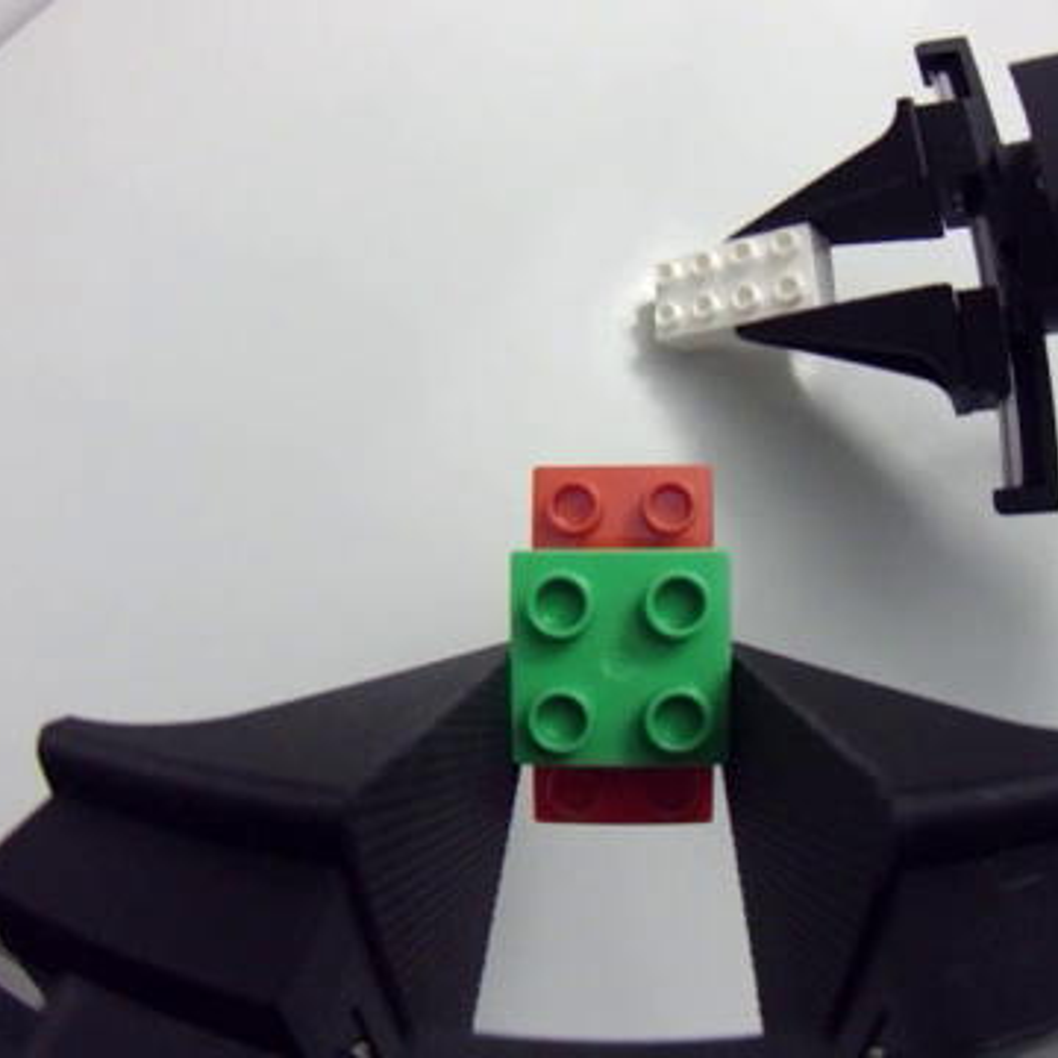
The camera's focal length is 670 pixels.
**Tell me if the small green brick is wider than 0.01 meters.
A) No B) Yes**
B

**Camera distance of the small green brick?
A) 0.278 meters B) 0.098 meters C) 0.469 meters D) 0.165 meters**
B

